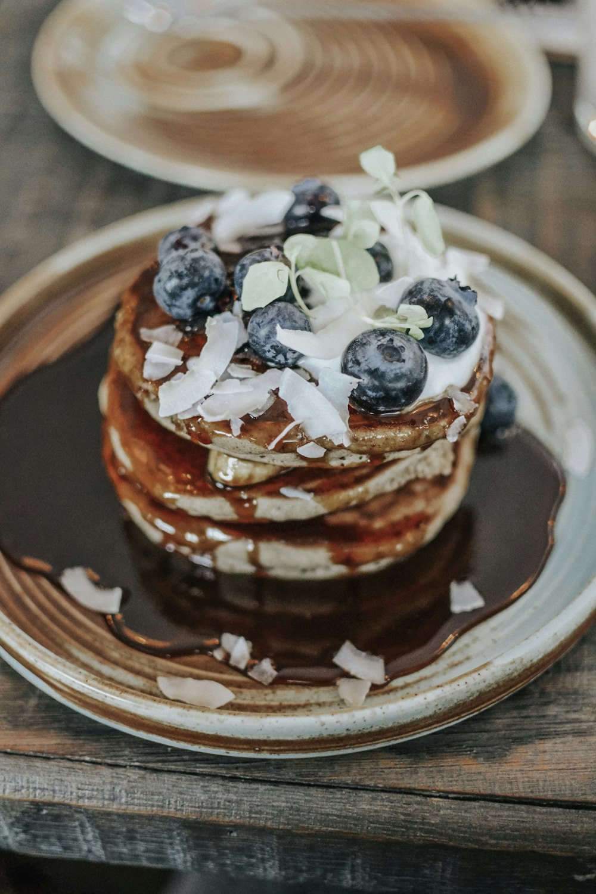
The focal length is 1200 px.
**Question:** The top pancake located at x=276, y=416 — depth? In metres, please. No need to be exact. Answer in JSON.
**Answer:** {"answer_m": 0.25}

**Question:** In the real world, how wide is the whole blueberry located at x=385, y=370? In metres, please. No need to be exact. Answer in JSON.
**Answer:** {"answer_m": 0.02}

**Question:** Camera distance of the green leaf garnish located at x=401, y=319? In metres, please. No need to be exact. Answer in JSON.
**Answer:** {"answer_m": 0.25}

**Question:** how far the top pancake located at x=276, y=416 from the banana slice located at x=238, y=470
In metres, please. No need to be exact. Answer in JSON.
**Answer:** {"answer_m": 0.02}

